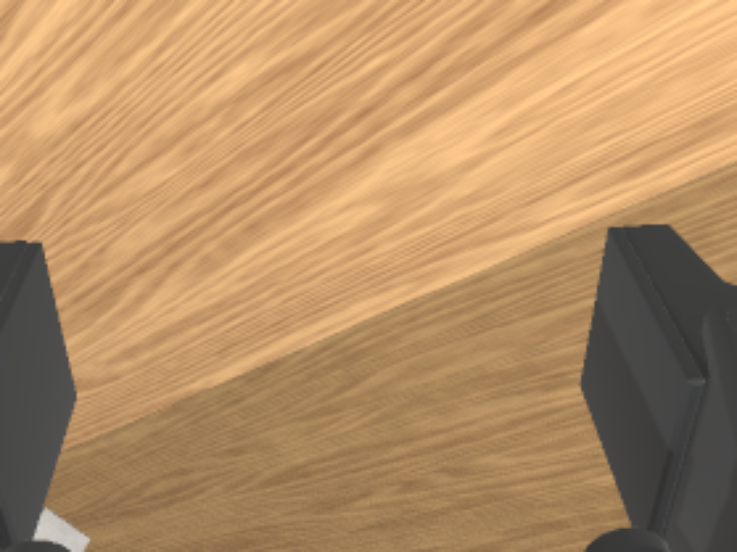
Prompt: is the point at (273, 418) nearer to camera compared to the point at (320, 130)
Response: No.

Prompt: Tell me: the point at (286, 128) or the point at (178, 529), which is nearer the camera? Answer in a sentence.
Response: Looking at the point at (286, 128) and the point at (178, 529), what sits nearer the lens is the point at (286, 128).

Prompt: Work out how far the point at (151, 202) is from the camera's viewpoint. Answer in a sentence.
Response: The camera sees the point at (151, 202) at a depth of 0.355m.

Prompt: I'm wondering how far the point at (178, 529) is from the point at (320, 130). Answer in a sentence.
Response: The Euclidean distance from the point at (320, 130) to the point at (178, 529) measures 2.108m.

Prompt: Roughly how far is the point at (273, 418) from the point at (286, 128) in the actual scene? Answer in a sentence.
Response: The segment joining the point at (273, 418) and the point at (286, 128) has a length of 1.494m.

